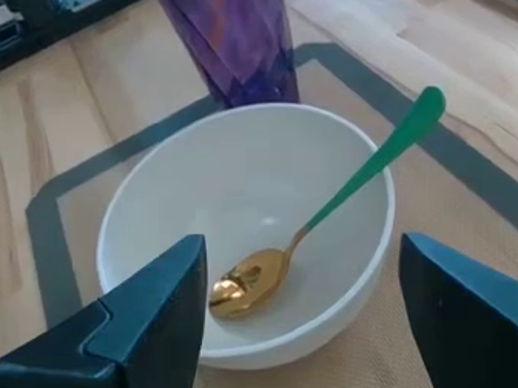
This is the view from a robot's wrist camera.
Q: Give the pixel coordinates of a green-handled gold spoon.
A: column 319, row 216
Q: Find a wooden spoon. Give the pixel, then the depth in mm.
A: I don't see a wooden spoon.
